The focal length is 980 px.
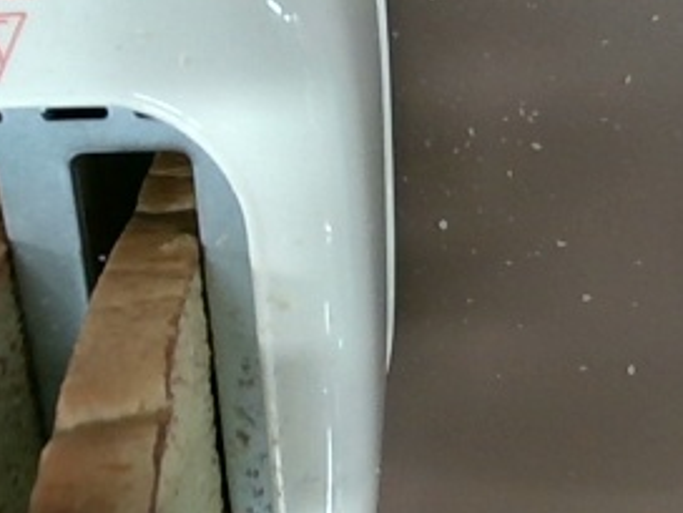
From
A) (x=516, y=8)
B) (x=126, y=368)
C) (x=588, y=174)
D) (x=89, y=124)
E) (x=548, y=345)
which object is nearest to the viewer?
(x=126, y=368)

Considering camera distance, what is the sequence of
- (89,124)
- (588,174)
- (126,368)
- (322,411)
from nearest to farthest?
(126,368)
(89,124)
(322,411)
(588,174)

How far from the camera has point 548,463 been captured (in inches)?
15.96

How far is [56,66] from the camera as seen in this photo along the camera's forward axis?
181 millimetres

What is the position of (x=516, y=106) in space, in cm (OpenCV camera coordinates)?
(6.2, -5.3, 34.6)

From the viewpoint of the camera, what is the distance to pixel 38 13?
0.579ft

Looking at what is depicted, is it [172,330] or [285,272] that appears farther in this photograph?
[285,272]

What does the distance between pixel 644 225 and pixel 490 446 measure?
0.362 feet

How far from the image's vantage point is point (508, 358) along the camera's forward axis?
1.267 feet

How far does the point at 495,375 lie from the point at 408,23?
144mm

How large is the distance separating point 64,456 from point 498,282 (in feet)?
0.797

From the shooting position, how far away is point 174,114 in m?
0.184

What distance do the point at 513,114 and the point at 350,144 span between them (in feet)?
0.531

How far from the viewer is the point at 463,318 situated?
38.0cm

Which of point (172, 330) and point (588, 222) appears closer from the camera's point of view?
point (172, 330)

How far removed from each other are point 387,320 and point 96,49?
0.198m

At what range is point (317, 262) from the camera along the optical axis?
198 mm

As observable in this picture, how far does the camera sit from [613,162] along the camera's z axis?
0.352 metres

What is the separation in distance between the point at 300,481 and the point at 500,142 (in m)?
0.175

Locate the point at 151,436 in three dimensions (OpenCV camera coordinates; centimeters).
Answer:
(-3.1, 2.9, 15.8)

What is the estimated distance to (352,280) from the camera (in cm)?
20.6

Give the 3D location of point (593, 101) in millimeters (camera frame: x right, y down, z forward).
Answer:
(89, -55, 343)

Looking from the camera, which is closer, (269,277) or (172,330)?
(172,330)
